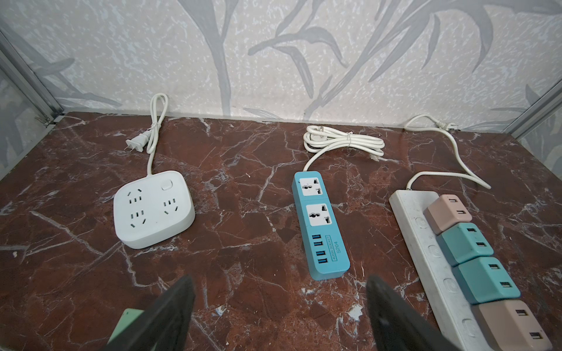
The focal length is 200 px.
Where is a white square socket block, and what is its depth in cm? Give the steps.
Pixel: (153, 202)
Opposite edges: (140, 179), (162, 240)
Apparent size = √((162 - 140)² + (240 - 179)²) = 65 px
Real size ≈ 10.1 cm
Distance from the camera = focal length · real size / apparent size = 200 · 10.1 / 65 = 31.1 cm
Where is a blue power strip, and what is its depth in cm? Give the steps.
Pixel: (325, 249)
Opposite edges: (309, 171), (332, 278)
Apparent size = √((332 - 309)² + (278 - 171)²) = 109 px
Real size ≈ 16.1 cm
Distance from the camera = focal length · real size / apparent size = 200 · 16.1 / 109 = 29.5 cm
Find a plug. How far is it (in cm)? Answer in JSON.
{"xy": [512, 330], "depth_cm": 20.3}
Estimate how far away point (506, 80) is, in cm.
47.4
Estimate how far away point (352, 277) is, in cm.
28.3
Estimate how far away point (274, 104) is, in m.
0.492
